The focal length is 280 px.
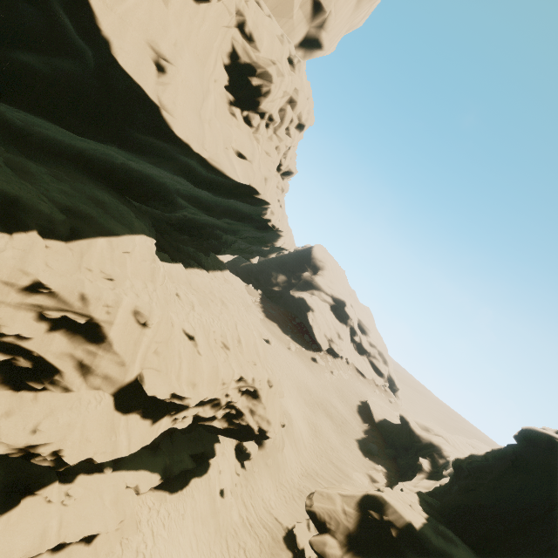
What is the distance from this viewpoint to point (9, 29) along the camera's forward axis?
6.04 meters

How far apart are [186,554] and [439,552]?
36.0ft

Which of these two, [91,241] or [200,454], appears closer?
[91,241]

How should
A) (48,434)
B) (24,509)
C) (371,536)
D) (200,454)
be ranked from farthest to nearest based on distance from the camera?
(200,454), (371,536), (24,509), (48,434)

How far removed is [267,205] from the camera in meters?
13.6

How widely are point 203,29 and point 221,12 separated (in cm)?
181

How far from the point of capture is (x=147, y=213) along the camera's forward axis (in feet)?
76.4

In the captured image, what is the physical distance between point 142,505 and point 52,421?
7817 mm

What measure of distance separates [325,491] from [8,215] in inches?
694

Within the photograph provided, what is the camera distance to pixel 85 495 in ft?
34.3

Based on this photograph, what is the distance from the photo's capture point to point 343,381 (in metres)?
52.5

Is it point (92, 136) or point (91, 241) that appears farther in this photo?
point (91, 241)

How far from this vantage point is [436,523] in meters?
13.6

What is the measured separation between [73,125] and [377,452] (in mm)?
40425

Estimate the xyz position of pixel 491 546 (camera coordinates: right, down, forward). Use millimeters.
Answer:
(9862, 12414, 12961)

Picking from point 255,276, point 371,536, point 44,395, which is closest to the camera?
point 44,395

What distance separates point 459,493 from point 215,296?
734 inches

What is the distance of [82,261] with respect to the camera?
9.68m

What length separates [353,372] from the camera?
58.8m

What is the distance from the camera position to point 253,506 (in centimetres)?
1802

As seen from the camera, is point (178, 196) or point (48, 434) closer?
point (48, 434)

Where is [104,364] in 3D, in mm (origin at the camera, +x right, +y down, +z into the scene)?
(-5869, 2883, 9367)

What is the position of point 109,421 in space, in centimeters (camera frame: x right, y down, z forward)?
(-540, 454, 888)
